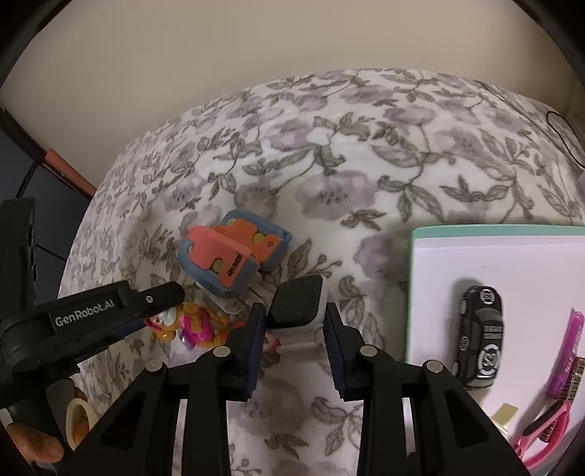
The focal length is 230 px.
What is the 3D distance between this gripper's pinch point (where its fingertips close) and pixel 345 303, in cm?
5.0

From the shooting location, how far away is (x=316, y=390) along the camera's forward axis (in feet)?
0.463

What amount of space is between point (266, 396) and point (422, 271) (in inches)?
6.04

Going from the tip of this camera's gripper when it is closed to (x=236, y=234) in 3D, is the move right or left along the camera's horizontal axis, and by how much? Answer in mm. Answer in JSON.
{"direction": "left", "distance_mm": 49}

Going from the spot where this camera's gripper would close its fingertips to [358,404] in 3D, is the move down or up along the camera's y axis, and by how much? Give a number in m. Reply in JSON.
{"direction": "down", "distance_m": 0.071}

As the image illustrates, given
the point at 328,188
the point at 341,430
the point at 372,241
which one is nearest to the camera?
the point at 341,430

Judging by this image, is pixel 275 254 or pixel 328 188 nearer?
pixel 275 254

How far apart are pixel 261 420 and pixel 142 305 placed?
4.95 inches

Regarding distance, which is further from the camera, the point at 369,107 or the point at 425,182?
the point at 369,107

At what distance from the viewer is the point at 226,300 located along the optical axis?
0.165 metres

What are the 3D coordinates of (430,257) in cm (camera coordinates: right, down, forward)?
(10.5, 0.5, 14.7)

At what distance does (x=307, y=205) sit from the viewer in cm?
20.5

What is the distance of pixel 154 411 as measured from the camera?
1.62 inches

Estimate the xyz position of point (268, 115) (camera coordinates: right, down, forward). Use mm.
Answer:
(-35, -206, 294)

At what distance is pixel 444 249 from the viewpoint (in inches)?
5.67

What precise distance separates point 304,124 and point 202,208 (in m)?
0.168

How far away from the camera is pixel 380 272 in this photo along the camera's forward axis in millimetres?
160

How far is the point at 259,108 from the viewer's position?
314 mm

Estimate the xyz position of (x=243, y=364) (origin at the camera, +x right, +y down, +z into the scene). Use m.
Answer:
(-0.017, 0.040, 0.071)

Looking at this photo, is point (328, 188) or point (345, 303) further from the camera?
point (328, 188)

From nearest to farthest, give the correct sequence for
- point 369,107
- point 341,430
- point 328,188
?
point 341,430, point 328,188, point 369,107

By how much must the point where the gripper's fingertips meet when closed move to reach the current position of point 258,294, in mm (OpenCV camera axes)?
(-29, 0, 57)

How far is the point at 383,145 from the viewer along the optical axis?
7.93 inches

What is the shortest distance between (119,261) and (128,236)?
0.045 metres

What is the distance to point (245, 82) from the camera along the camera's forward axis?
367 millimetres

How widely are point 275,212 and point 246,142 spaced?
138mm

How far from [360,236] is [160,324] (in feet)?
0.571
